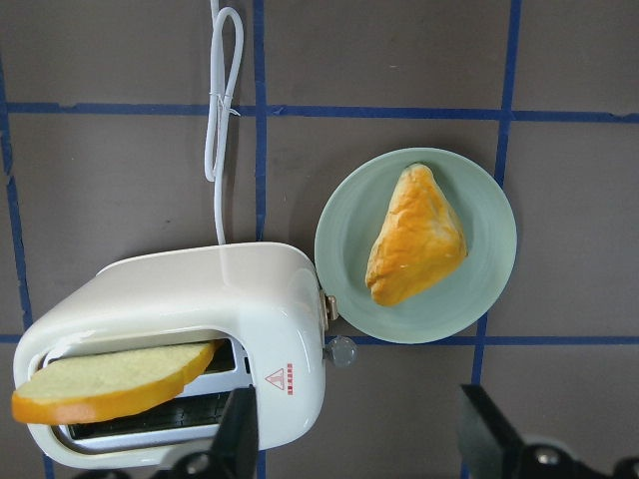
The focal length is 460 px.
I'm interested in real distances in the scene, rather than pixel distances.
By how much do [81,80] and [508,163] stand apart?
1.381 ft

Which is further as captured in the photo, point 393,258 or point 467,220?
point 467,220

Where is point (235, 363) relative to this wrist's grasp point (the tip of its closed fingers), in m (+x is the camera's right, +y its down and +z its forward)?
(-0.076, 0.032, 0.175)

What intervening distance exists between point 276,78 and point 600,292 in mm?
408

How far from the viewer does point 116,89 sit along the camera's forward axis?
0.436 m

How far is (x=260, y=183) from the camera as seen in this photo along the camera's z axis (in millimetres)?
461

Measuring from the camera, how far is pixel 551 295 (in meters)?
0.495

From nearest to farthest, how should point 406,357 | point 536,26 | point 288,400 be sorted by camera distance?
point 288,400
point 536,26
point 406,357

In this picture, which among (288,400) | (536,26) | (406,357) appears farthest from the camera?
(406,357)

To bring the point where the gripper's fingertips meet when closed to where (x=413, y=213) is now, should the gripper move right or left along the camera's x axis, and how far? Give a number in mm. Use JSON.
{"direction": "right", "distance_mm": 71}

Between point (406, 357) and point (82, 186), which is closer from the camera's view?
point (82, 186)

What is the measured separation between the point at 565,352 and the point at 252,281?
14.62 inches

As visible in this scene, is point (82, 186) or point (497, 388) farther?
point (497, 388)

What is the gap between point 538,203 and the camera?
1.548 feet

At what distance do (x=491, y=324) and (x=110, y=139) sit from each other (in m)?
0.437

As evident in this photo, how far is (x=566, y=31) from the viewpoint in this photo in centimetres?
43.4

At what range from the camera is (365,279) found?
461mm

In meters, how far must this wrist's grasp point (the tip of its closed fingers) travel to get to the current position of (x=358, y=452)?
0.421

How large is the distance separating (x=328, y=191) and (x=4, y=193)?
323 mm

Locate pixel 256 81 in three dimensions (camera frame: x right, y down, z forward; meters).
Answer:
(-0.066, -0.147, 0.438)

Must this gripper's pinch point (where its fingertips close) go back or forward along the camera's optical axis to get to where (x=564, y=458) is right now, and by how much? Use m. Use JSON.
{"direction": "back", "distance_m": 0.053}

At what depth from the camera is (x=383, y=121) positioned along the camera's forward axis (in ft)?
1.475

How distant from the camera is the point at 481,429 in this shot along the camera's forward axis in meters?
0.128

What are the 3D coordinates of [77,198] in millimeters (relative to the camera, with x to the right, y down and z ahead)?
(-247, -38, 459)

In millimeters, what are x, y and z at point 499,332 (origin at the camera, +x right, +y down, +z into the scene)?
(191, 105, 504)

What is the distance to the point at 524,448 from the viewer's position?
4.40 inches

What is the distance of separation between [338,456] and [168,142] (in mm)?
396
